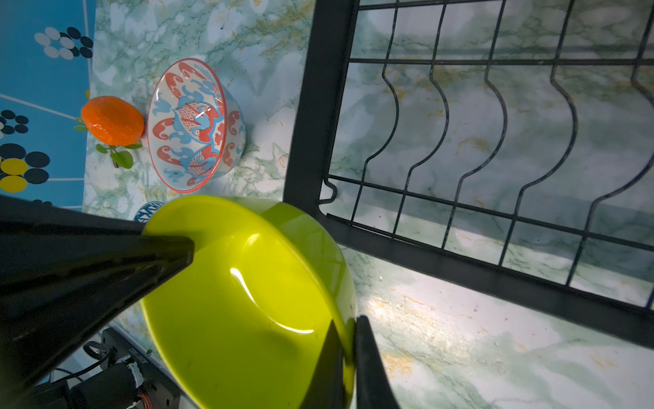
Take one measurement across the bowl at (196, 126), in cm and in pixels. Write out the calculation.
True size ≈ 12.4 cm
Opposite edges: (161, 76), (219, 176)
Size in pixels = √((219 - 161)² + (176 - 76)²) = 116 px
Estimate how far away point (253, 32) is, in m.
0.259
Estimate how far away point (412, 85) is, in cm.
19.0
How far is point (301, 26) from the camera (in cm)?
23.5
